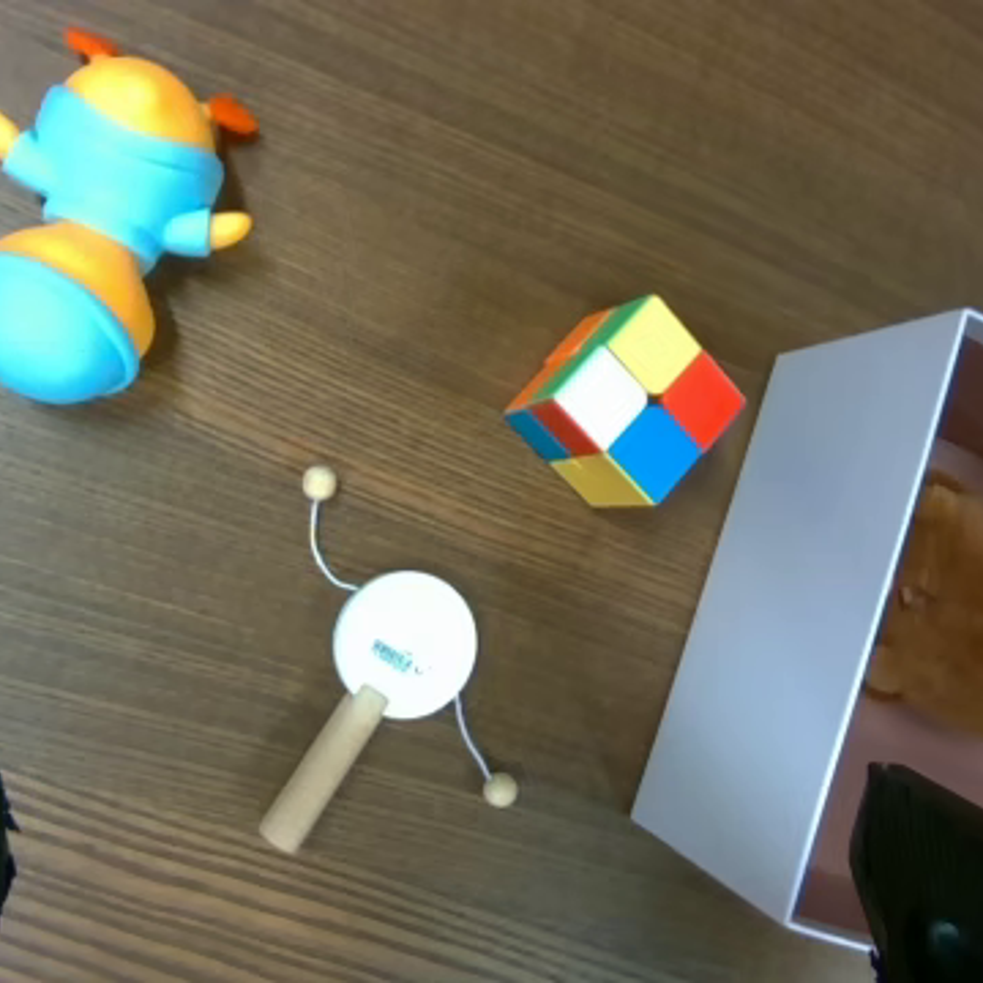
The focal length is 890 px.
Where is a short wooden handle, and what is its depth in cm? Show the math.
Location: (339, 741)
Edge pixels: (273, 844), (373, 691)
Size in the image = sqrt((373 - 273)^2 + (844 - 691)^2) = 183 px
True size: about 5.7 cm
Depth = focal length * true size / size in the image = 890 * 5.7 / 183 = 27.7 cm
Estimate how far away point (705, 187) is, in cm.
34.7
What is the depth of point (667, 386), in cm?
28.5
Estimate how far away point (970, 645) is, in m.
0.301
